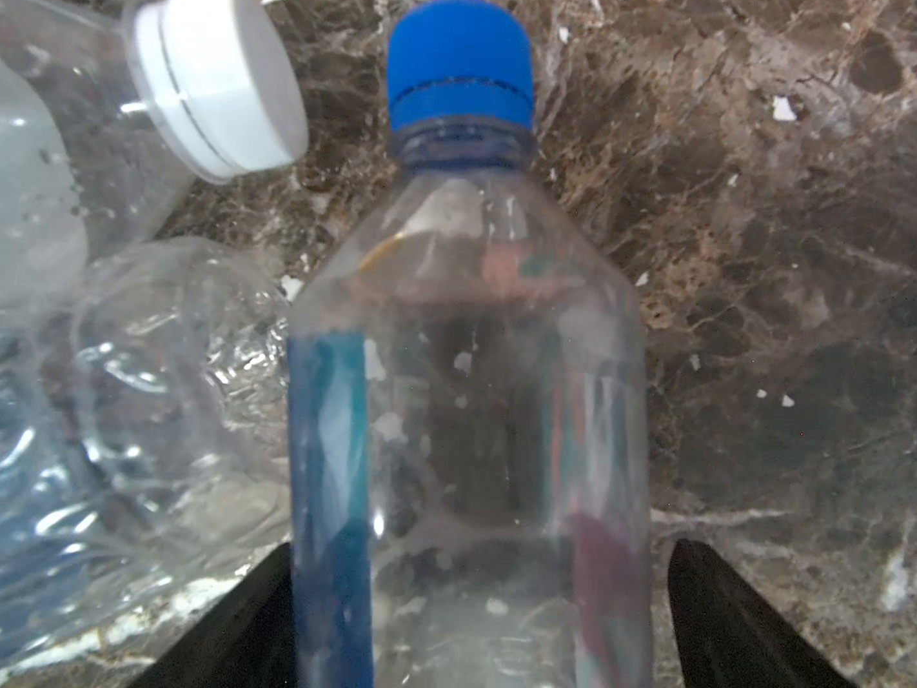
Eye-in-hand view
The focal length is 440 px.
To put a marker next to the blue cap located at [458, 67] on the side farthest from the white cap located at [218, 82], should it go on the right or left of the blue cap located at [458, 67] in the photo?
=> right
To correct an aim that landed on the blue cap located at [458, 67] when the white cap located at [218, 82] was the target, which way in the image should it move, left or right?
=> left
